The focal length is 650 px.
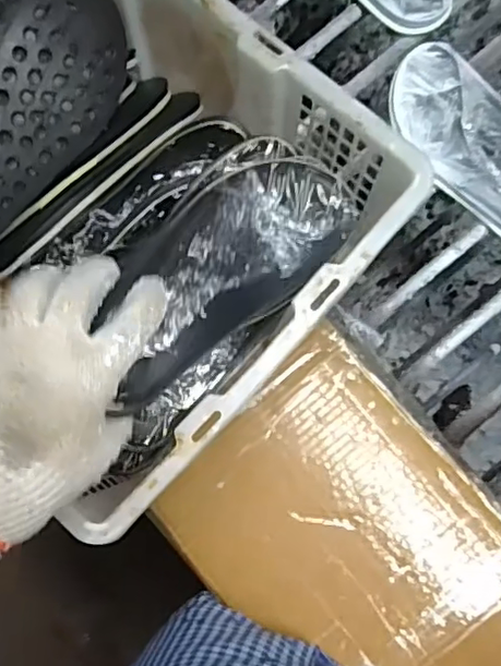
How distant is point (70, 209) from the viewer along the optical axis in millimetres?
589

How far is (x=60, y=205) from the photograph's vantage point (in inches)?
23.17

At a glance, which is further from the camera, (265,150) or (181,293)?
(265,150)

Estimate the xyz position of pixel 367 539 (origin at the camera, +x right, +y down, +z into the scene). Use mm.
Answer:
(102, 184, 572)

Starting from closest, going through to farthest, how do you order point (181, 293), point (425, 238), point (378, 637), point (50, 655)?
point (181, 293) → point (378, 637) → point (425, 238) → point (50, 655)

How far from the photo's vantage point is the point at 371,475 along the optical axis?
1.908ft

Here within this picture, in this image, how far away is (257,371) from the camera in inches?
17.25

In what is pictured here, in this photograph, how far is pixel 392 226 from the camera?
1.487 ft

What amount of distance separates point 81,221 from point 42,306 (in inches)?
8.89

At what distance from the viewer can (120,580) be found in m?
1.335

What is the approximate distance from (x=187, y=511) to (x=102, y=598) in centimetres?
88.4

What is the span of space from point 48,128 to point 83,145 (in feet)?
0.108

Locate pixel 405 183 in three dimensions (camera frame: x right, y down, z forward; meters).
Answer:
(0.104, -0.101, 0.468)

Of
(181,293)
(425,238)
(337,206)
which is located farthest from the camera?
(425,238)

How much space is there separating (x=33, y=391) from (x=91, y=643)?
1161mm

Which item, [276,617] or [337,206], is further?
[276,617]

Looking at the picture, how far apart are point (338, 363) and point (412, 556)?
0.182m

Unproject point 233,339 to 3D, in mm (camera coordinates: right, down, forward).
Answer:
(-15, 6, 496)

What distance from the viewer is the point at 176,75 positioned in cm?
62.7

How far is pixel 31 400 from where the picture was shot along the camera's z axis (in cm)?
34.2

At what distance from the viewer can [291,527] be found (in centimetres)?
57.7

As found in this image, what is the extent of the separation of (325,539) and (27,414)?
12.99 inches
